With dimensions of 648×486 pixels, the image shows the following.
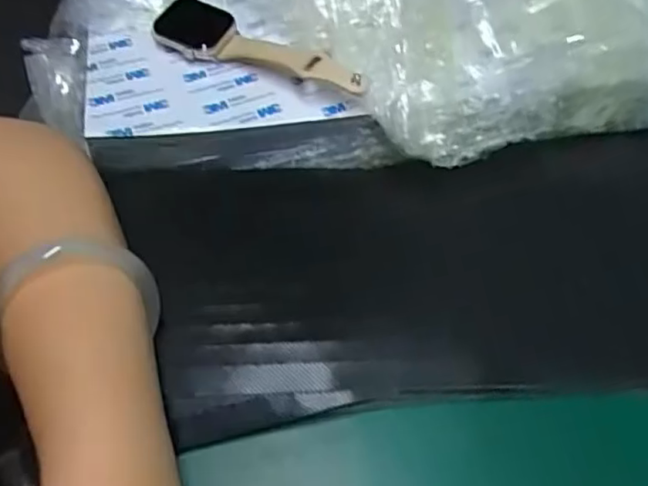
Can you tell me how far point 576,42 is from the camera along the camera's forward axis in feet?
1.012

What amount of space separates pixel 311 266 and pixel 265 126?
12.4 cm

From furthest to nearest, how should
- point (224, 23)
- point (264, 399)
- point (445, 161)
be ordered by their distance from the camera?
point (224, 23) → point (445, 161) → point (264, 399)

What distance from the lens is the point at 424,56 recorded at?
31.3 cm

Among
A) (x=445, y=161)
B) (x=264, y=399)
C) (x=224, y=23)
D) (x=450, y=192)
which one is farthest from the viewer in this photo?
(x=450, y=192)

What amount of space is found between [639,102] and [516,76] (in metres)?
0.082

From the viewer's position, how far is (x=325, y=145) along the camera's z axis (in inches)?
12.81

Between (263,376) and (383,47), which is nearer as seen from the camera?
(263,376)

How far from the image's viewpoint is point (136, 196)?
340mm

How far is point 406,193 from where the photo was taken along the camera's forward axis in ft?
1.202

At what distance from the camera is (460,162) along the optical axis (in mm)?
298

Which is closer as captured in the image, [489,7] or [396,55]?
[396,55]

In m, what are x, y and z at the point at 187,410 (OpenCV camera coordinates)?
(-0.056, 0.069, 0.253)

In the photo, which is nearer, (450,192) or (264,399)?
(264,399)

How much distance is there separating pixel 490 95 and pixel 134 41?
0.200m

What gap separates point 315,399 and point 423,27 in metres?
0.207

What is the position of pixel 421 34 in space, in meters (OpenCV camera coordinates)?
(0.053, -0.113, 0.325)

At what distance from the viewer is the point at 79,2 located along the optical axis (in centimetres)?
34.2

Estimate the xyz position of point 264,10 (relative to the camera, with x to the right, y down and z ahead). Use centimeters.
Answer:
(-3.5, -13.7, 35.1)

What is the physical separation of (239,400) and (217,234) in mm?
143

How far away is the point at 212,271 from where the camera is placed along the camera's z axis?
0.397m

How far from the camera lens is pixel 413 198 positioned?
0.376m

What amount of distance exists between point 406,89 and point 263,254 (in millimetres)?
148
